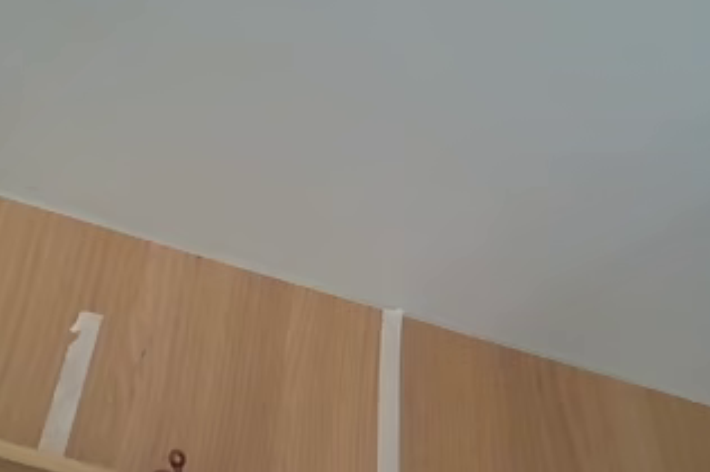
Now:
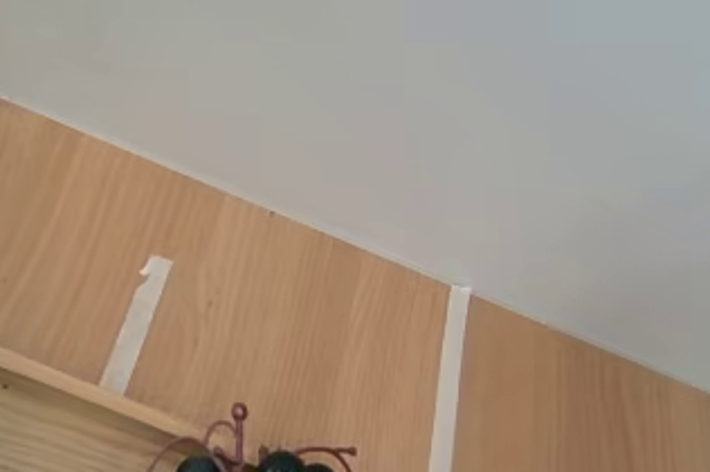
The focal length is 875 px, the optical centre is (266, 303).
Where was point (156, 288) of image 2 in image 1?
[88, 345]
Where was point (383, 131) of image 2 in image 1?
[295, 167]
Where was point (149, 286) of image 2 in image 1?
[81, 343]
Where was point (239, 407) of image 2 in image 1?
[176, 454]
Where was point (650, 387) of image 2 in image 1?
[587, 388]
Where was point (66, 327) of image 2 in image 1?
out of view
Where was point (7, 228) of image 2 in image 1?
out of view
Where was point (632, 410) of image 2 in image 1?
[571, 412]
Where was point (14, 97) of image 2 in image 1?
out of view
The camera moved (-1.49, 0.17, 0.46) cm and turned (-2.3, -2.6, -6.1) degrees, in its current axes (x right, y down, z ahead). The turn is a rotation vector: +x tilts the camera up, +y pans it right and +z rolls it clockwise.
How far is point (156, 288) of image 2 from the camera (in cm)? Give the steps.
Match in image 1: (88, 345)
Lens distortion: small
Without the rotation = (88, 345) rotated by (2.3, 2.6, 6.1) degrees = (127, 293)
Parallax in x = 127 - 156 = -29 px
Pixels from centre = 127 - 266 = -139 px
Depth = (focal length · move right - pixels from centre · move ahead) / parallax = (875 · (-1.49) - (-139) · 0.46) / (-29) = (-1303.75 - (-63.94)) / (-29) = -1239.81 / (-29) = 42.8 cm
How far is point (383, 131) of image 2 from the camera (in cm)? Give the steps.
Match in image 1: (295, 167)
Lens distortion: small
Without the rotation = (295, 167) rotated by (2.3, 2.6, 6.1) degrees = (351, 136)
Parallax in x = 351 - 383 = -32 px
Pixels from centre = 351 - 266 = 85 px
Depth = (focal length · move right - pixels from centre · move ahead) / parallax = (875 · (-1.49) - 85 · 0.46) / (-32) = (-1303.75 - 39.1) / (-32) = -1342.85 / (-32) = 42.0 cm
